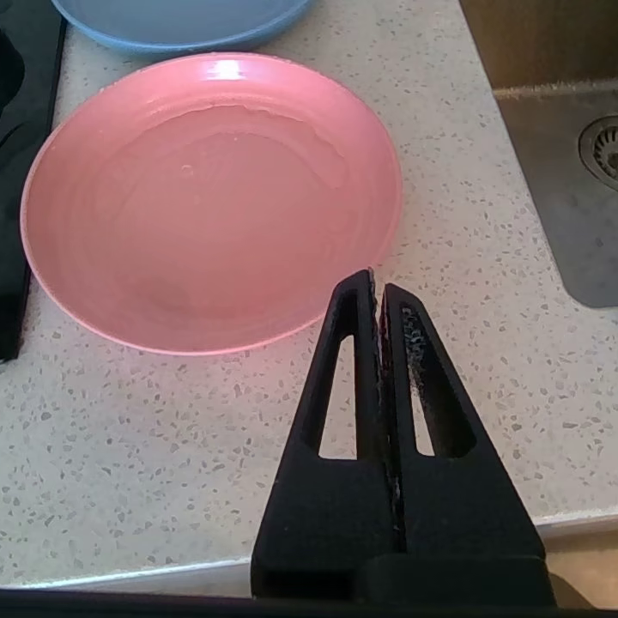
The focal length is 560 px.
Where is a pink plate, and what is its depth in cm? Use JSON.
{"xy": [209, 202], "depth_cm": 33.3}
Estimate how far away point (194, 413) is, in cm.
27.5
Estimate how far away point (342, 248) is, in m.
0.30
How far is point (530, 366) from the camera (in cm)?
28.2
